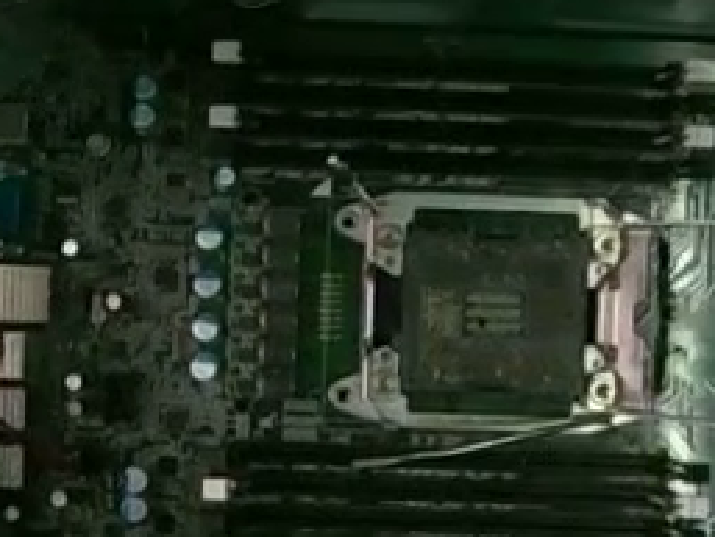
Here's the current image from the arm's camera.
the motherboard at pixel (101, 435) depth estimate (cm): 35
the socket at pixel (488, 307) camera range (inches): 14
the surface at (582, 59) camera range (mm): 360
